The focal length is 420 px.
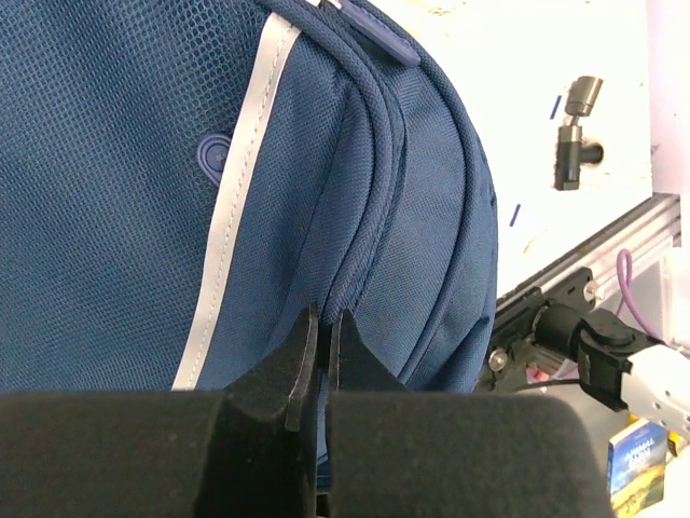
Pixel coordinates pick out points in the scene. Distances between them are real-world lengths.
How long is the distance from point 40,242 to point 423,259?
14.3 centimetres

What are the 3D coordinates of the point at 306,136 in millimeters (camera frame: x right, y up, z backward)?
(-13, 39, -128)

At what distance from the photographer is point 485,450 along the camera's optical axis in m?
0.031

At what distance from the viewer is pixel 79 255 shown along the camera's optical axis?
158 mm

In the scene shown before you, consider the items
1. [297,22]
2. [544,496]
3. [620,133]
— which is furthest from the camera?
[620,133]

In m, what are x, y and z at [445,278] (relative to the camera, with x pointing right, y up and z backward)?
(0.034, -0.005, -0.149)

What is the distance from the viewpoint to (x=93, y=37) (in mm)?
131

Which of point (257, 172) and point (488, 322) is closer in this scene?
point (257, 172)

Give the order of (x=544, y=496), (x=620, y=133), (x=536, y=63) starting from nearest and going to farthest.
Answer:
1. (x=544, y=496)
2. (x=536, y=63)
3. (x=620, y=133)

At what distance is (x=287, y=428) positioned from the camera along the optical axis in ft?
0.209

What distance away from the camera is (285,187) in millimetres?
135

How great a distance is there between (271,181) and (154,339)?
0.267 feet

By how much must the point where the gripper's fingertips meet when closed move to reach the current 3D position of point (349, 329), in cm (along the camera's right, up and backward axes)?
(0.7, 0.0, 2.8)

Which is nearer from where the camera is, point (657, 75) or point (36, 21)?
point (36, 21)

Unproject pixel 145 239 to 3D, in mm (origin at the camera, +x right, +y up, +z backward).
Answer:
(-74, 9, -152)

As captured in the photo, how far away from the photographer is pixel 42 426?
0.104ft

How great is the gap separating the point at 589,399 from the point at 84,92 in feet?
2.415

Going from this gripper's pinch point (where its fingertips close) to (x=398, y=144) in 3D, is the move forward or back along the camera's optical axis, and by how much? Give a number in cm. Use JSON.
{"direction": "back", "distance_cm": 2.1}

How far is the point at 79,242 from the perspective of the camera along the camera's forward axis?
0.156m

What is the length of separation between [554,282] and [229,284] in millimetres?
516

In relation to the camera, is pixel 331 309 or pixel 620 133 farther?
pixel 620 133

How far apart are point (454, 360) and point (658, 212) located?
640mm

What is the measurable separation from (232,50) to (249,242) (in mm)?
60

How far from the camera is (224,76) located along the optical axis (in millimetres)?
130

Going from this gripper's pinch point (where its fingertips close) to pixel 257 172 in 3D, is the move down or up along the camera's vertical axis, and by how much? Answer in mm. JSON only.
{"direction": "up", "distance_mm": 48}

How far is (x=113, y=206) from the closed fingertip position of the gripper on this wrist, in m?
0.086

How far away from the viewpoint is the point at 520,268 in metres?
0.529
